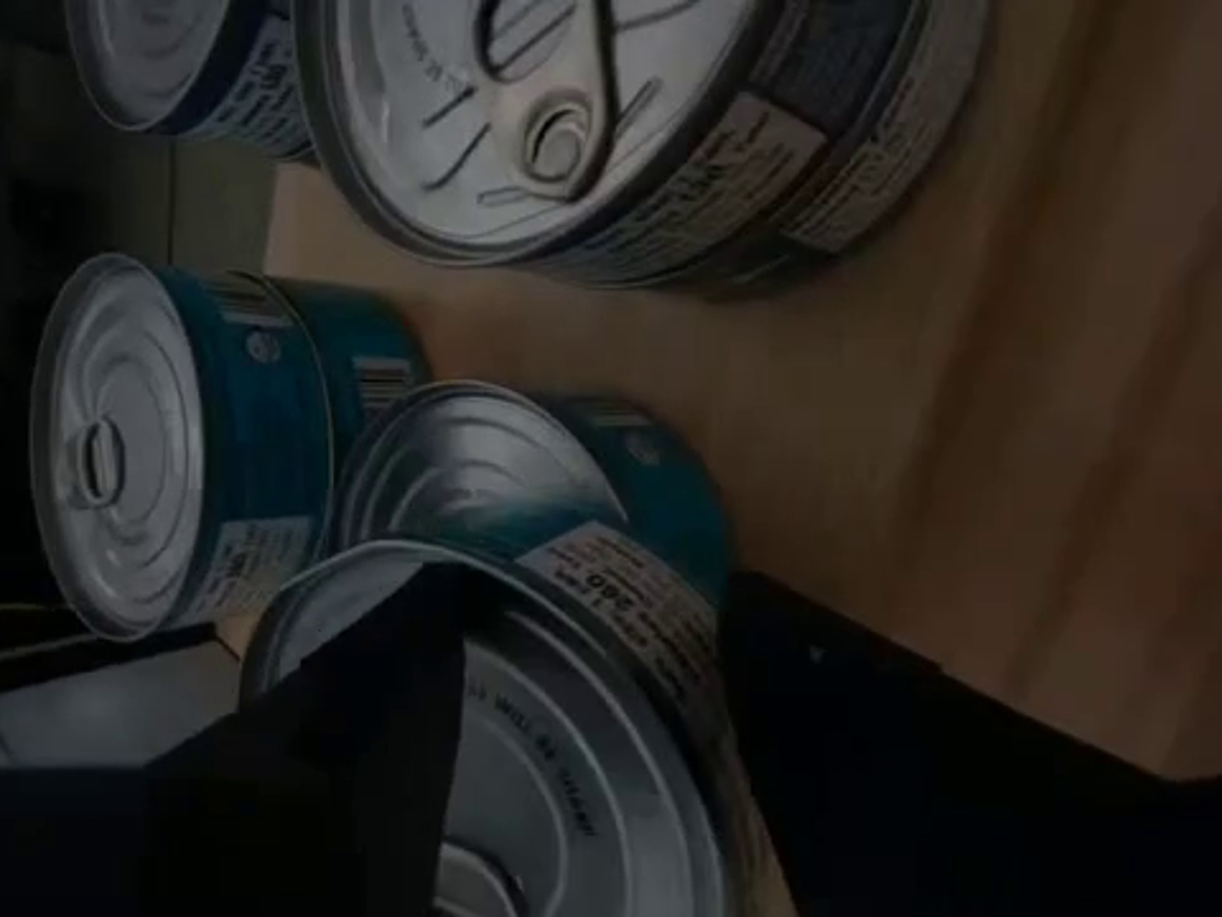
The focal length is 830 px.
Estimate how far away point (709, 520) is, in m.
0.149
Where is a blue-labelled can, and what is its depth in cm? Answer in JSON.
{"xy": [469, 447], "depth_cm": 15.4}
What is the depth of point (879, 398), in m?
0.135
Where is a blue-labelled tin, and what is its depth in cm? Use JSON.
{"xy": [182, 436], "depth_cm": 16.7}
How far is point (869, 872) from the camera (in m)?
0.070
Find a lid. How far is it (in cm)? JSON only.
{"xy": [113, 383], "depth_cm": 18.7}
